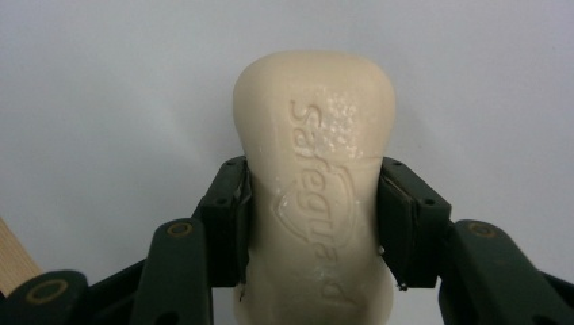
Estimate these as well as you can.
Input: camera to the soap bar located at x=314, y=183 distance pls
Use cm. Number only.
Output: 8.0
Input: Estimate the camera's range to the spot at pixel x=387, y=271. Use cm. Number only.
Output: 8.9
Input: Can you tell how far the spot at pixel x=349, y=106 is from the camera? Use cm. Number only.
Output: 8.1
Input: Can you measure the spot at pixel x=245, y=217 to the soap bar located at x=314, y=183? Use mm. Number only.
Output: 21
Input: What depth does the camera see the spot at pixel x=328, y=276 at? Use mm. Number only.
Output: 80
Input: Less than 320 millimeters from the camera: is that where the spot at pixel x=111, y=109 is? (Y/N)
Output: Y
